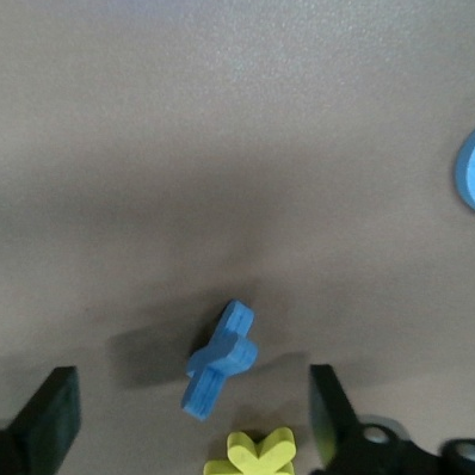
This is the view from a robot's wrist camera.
L/R of the yellow letter near 252,462 w.r.t. gripper ... Right
Vertical direction from the gripper's centerline to the yellow letter near 252,462 in wrist view ... Down
